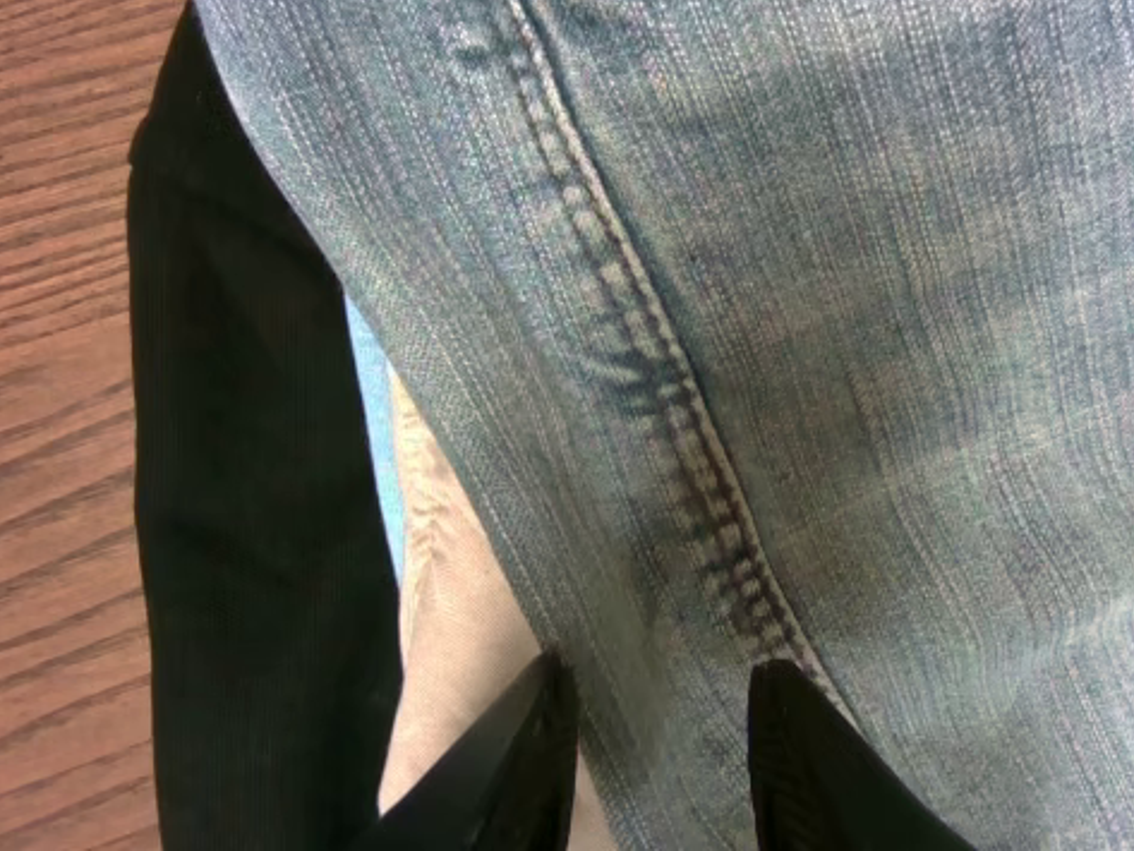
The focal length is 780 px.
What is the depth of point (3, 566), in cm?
16.0
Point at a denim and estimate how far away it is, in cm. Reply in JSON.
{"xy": [893, 296], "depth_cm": 9.9}
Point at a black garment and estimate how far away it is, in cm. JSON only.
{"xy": [264, 552], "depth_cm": 15.2}
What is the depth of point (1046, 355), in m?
0.106
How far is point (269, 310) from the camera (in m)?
0.150
